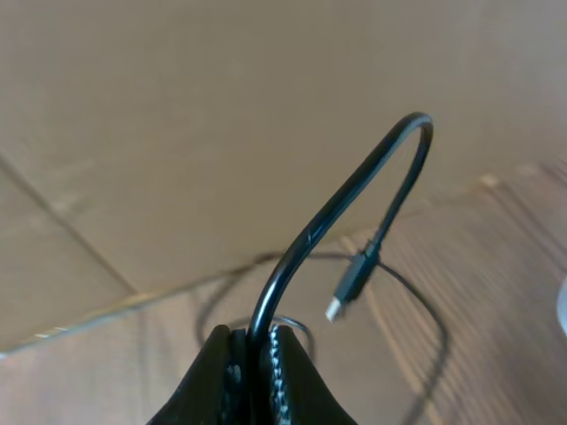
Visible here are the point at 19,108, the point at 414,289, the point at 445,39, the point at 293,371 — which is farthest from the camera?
the point at 414,289

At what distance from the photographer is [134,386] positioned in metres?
0.402

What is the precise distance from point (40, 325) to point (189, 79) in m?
0.363

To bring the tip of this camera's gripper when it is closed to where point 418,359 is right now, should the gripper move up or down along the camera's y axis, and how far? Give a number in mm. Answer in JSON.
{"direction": "down", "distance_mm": 110}

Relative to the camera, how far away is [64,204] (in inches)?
12.68

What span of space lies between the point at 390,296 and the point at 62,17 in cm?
38.5

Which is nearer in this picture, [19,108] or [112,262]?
[19,108]

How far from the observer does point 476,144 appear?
0.441 m

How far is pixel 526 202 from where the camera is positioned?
0.480 metres

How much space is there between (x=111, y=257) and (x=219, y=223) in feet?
0.390

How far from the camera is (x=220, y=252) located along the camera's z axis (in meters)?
0.444

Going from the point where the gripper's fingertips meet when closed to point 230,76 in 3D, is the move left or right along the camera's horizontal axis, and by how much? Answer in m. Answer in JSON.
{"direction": "left", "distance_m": 0.031}

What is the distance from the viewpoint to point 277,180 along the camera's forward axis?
1.256 feet

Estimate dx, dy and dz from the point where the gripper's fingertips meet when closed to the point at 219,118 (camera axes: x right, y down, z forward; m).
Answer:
(-0.044, -0.110, 0.214)

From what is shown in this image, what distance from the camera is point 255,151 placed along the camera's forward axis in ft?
1.139

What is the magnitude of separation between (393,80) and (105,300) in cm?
39.3

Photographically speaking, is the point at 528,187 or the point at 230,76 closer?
the point at 230,76

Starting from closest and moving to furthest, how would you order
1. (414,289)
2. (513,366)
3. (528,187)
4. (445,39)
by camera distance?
(445,39)
(513,366)
(414,289)
(528,187)

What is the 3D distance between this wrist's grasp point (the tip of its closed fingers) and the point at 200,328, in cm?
36.2

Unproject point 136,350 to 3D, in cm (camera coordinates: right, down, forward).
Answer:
(-16.9, 15.8, 42.6)

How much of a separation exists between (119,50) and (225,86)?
0.256 feet

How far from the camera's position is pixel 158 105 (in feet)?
0.925

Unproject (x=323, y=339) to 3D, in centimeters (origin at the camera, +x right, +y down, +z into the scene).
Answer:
(4.1, 13.3, 40.7)

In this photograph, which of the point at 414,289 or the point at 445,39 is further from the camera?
the point at 414,289

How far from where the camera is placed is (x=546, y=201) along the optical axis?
47.7 centimetres

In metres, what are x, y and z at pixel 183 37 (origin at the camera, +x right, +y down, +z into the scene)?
(-0.067, -0.117, 0.251)

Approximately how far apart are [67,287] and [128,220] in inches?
4.88
